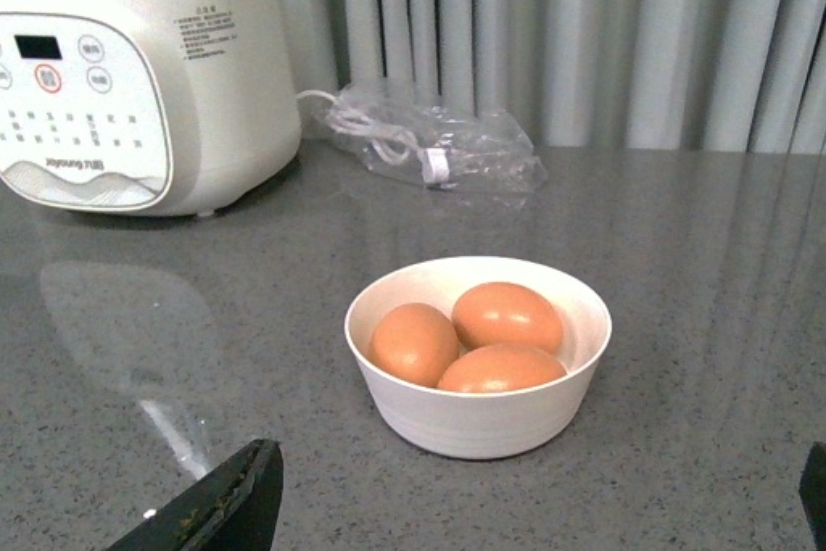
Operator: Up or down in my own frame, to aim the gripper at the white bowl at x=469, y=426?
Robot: down
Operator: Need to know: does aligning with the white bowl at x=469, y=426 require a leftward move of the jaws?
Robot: yes
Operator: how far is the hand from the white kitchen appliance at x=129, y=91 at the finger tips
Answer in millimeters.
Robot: 441 mm
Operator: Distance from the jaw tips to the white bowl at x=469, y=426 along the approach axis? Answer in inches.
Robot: 4.9 in
